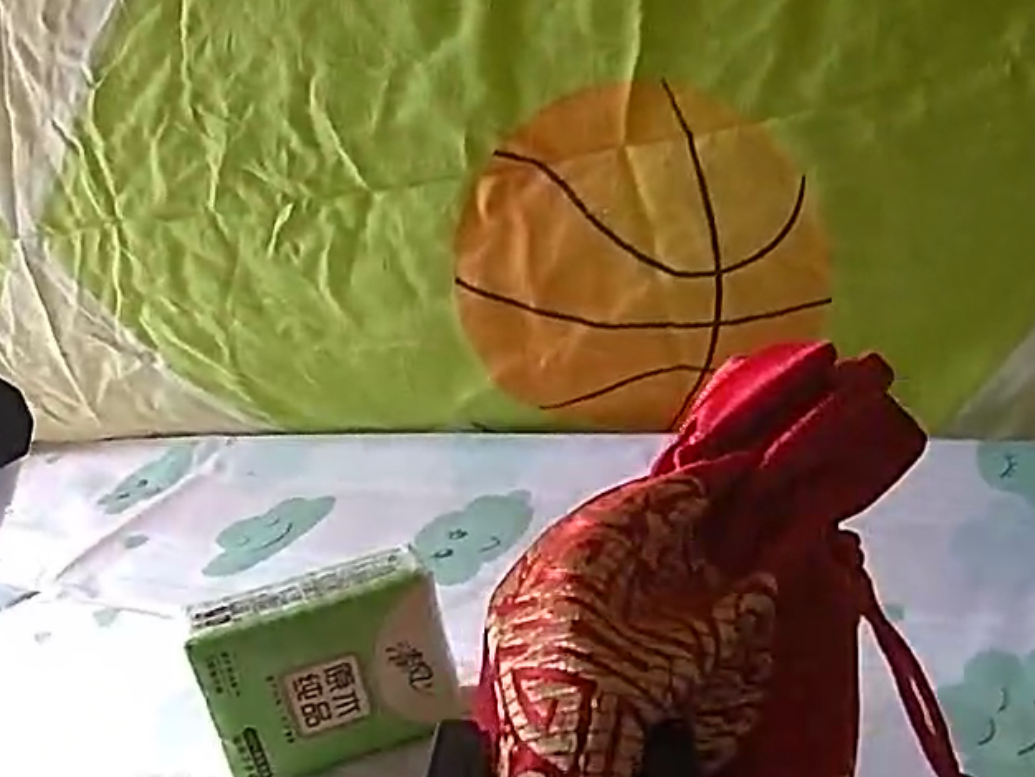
1. If this photo were converted to a disparity image with closer points shown lighter, which would be darker, the green tissue pack or the red pouch?
the green tissue pack
2. Would pulling the green tissue pack to the right bring it closer to the centre of the photo?
yes
3. Sorting objects by depth in ascending order, with depth measured from the camera, which comes last, the green tissue pack or the red pouch?
the green tissue pack
4. Rotate the picture 90 degrees anticlockwise: which edge, bottom or top, is the green tissue pack now closer to?
bottom
5. Which side of the red pouch do I nudge, right or left, so it ends up closer to the middle of the image?
right
